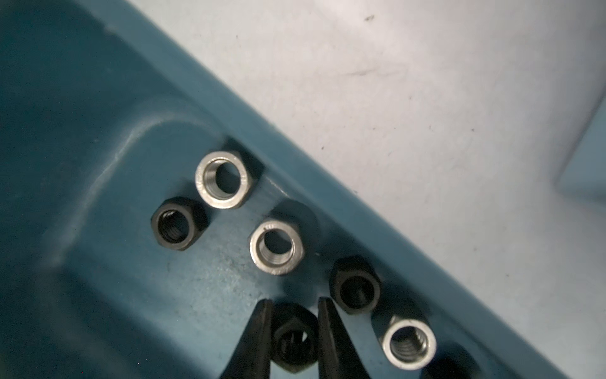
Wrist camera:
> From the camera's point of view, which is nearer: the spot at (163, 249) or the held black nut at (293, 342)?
held black nut at (293, 342)
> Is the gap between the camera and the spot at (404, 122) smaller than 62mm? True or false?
False.
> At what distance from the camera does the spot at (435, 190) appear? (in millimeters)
99
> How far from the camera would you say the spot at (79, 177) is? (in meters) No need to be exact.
0.11
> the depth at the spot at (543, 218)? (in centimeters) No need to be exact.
10
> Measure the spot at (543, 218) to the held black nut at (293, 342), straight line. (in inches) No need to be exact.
5
